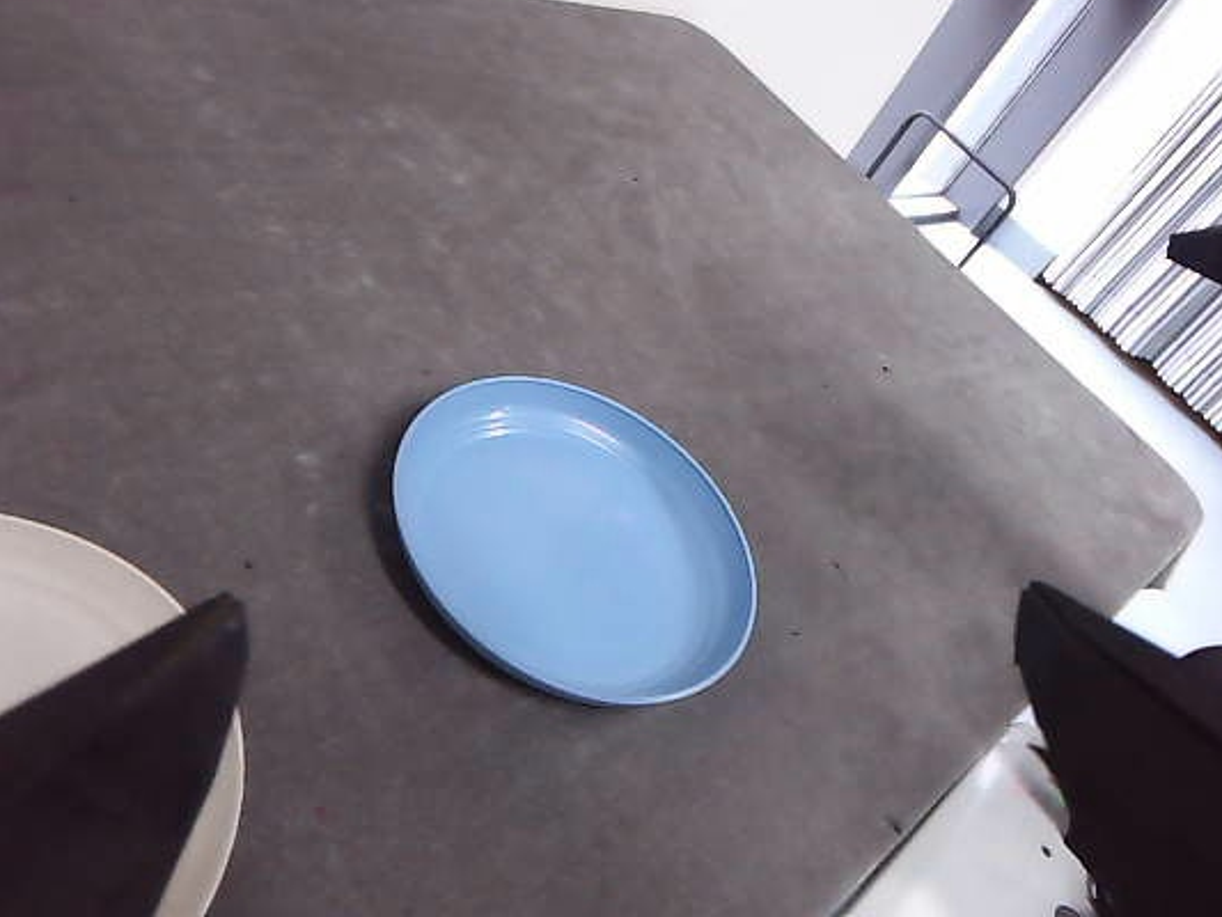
Q: Find the depth of the white plate @ column 1, row 645. Roughly is fine.
A: It's roughly 38 centimeters from the lens.
Q: how far the white plate @ column 1, row 645 from the blue plate @ column 576, row 539
Roughly is fine.
A: They're about 26 centimeters apart.
Q: Quick one: is the blue plate @ column 576, row 539 under 10 centimeters wide?
A: No
Q: What's the distance from my viewpoint to the blue plate @ column 576, row 539? Roughly is fine.
A: The depth is 54 centimeters.
